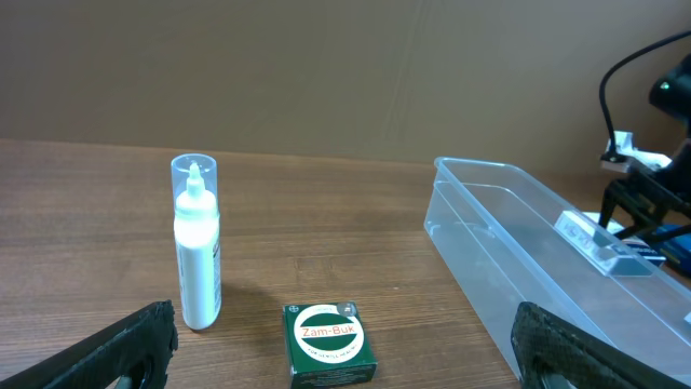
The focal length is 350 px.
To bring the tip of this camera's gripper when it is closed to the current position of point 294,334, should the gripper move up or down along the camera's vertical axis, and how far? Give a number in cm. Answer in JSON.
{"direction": "down", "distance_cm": 7.3}

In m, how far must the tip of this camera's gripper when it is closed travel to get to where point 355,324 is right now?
0.206

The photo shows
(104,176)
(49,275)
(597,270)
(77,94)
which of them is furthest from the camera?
(77,94)

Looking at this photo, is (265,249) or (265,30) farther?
(265,30)

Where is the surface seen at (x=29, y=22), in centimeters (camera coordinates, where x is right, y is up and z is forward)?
(-39.8, 21.7, 43.6)

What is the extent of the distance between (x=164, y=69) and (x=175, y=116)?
0.070 metres

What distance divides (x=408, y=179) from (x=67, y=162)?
51.0 cm

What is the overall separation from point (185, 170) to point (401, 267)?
0.260m

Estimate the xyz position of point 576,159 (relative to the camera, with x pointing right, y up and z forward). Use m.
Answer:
(0.519, 0.083, 0.788)

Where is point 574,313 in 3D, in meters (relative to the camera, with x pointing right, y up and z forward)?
(0.151, -0.078, 0.230)

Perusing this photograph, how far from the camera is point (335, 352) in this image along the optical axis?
263 mm

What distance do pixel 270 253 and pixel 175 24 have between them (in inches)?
13.56

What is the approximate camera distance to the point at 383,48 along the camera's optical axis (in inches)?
21.99

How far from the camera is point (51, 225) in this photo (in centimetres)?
36.3

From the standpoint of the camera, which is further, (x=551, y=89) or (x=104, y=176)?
(x=551, y=89)

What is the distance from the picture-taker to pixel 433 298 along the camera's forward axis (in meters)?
0.369

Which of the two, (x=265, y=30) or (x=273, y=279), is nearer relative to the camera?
(x=273, y=279)

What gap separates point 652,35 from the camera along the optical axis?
26.06 inches

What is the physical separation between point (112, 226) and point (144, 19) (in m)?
0.282

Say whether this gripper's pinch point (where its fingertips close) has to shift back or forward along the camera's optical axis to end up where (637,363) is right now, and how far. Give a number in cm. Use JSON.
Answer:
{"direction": "back", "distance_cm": 3.3}

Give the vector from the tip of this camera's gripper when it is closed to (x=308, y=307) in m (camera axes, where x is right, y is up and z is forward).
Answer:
(-0.032, -0.060, 0.199)

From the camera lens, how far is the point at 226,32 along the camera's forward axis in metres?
0.495

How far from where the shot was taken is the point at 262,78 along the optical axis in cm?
53.9

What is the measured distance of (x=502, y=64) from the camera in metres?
0.622

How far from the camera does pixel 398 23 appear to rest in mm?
544

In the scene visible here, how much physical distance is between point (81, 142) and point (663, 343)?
0.737 meters

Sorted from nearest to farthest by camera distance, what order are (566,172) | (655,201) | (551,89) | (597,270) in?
(597,270), (655,201), (551,89), (566,172)
